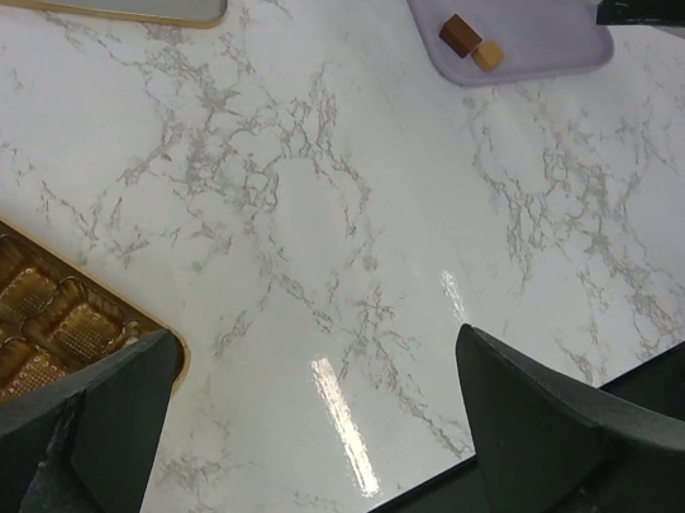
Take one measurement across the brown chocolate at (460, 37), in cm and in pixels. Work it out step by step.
True span ~ 3.6 cm
Opposite edges: (445, 22), (473, 50)
Span in the image = sqrt((473 - 445)**2 + (50 - 22)**2) = 40 px
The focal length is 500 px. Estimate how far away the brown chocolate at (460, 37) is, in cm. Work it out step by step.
Depth = focal length * true span / span in the image = 500 * 3.6 / 40 = 45.0 cm
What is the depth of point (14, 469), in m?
0.071
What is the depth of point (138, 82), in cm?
38.2
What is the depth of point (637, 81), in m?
0.532
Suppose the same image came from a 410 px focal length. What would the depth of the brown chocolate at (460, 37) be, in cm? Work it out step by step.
Depth = focal length * true span / span in the image = 410 * 3.6 / 40 = 36.9 cm
